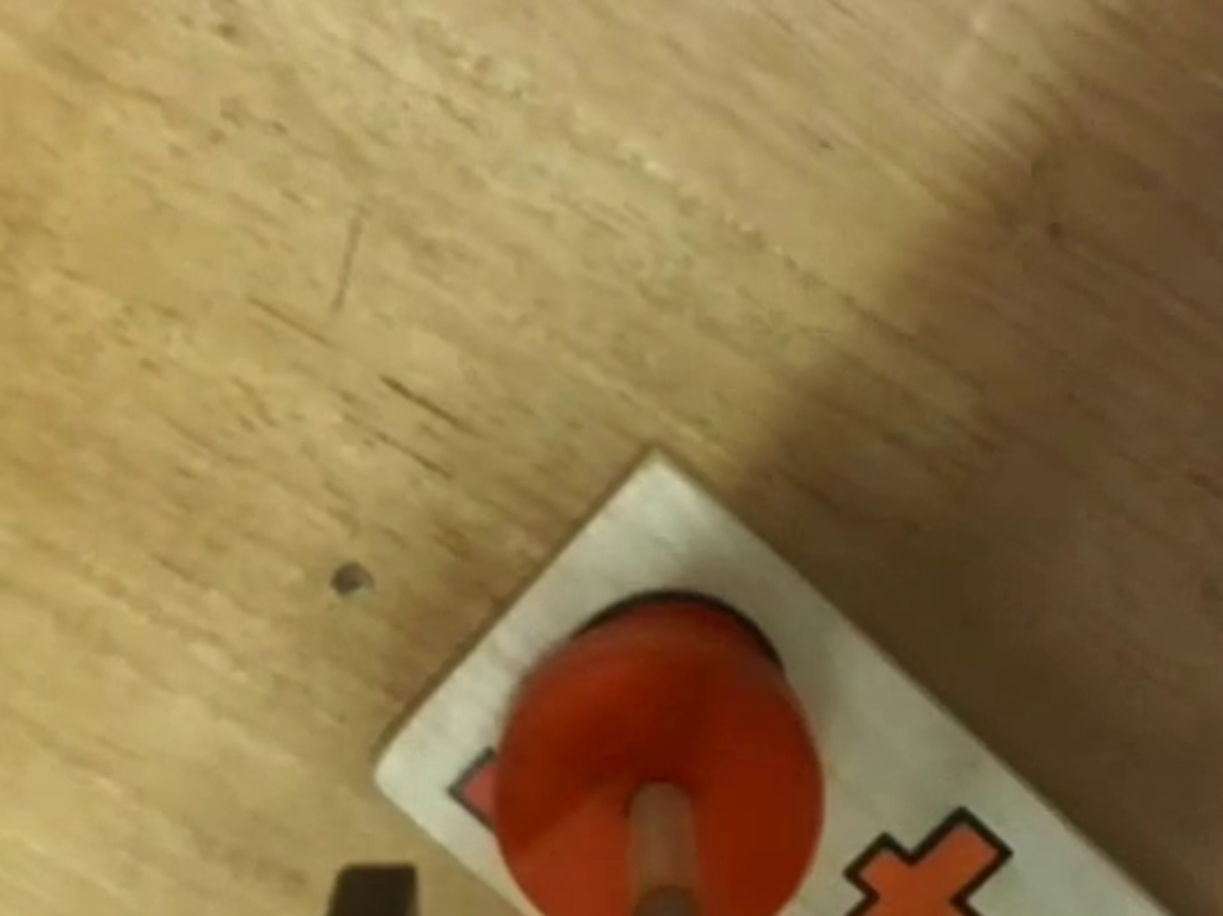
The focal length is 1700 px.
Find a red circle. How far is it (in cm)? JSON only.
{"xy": [657, 704], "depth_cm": 19.2}
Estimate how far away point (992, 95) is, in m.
0.190
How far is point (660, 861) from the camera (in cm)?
18.1
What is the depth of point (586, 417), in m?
0.203
